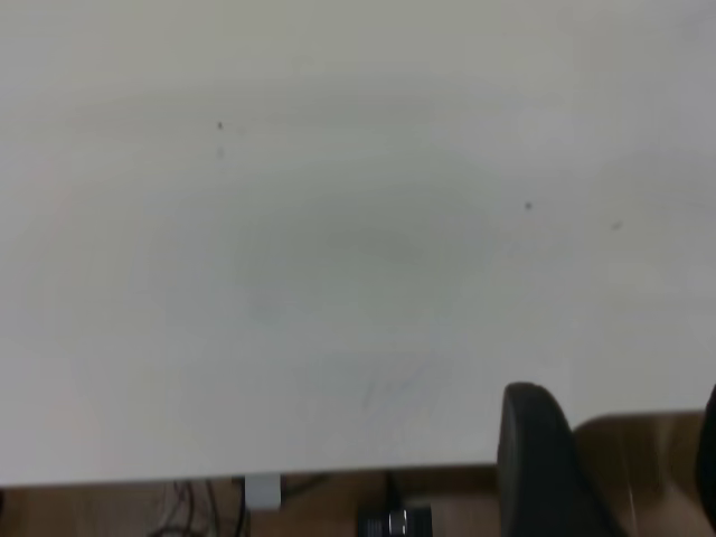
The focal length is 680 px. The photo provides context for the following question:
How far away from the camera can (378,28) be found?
49.3 cm

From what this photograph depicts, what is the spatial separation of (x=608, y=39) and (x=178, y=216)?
322 mm

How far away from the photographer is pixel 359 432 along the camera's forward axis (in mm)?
406

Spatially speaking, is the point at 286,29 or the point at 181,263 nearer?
the point at 181,263

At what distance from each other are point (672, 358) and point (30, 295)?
0.399m

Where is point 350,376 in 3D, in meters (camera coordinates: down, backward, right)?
(0.061, -0.417, -0.009)

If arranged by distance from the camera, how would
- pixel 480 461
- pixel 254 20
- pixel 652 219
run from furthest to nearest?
pixel 254 20, pixel 652 219, pixel 480 461

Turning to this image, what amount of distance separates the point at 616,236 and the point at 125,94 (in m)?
0.345

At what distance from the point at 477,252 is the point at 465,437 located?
11.7cm

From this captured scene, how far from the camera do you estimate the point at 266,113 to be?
1.557ft

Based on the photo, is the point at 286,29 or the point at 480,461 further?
the point at 286,29

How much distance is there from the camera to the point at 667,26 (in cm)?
49.0

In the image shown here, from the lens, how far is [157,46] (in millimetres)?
492

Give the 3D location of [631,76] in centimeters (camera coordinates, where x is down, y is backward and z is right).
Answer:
(-13.8, -47.8, 18.4)

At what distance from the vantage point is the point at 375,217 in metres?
0.449

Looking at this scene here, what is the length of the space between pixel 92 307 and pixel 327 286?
0.148 m

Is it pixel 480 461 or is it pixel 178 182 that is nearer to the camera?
pixel 480 461

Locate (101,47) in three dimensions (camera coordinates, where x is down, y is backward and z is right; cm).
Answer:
(-16.3, -49.2, -18.8)

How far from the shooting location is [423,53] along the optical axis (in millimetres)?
486

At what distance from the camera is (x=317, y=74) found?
1.583 feet

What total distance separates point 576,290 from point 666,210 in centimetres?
8.2

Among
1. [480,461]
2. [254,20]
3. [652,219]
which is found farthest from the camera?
[254,20]

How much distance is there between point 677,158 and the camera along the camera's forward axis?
459 millimetres
